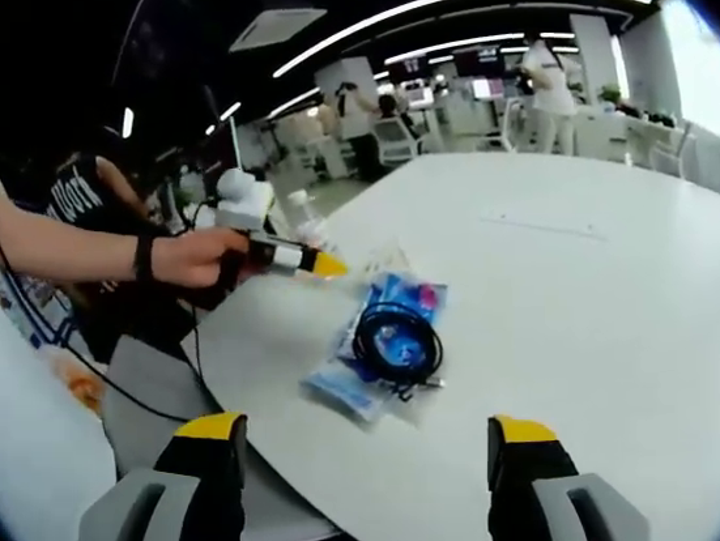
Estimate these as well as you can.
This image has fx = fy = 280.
the point at (278, 507) vs the point at (178, 147) nearer camera: the point at (278, 507)
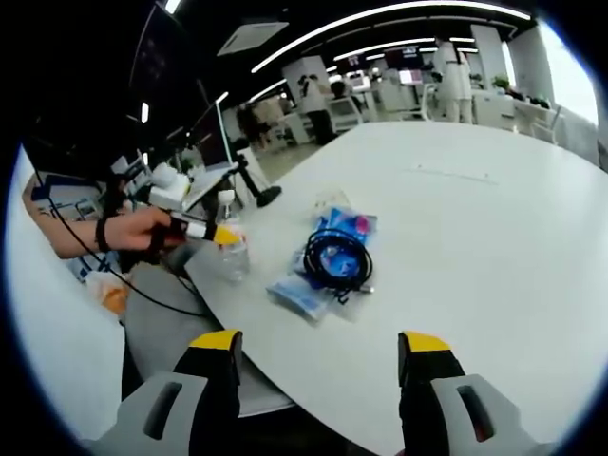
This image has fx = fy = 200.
the point at (403, 266) vs the point at (399, 105) nearer camera: the point at (403, 266)
